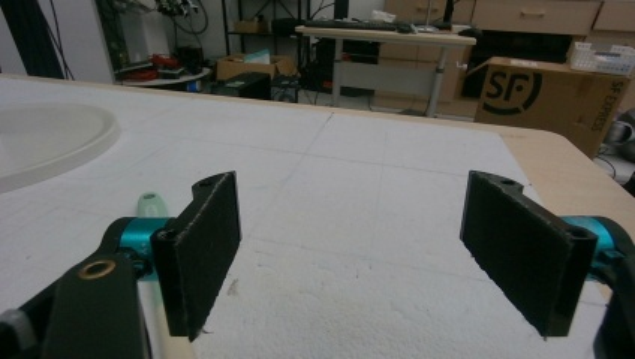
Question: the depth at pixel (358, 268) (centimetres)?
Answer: Roughly 18.5 cm from the viewpoint.

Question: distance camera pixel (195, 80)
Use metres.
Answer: It's about 2.963 m away.

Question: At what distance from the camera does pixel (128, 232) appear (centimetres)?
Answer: 7.5 cm, roughly.

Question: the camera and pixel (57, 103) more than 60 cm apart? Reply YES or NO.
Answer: NO

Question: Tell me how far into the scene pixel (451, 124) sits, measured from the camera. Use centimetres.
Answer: It's 40.7 cm away.

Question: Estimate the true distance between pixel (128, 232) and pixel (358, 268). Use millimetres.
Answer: Straight line: 134 mm.

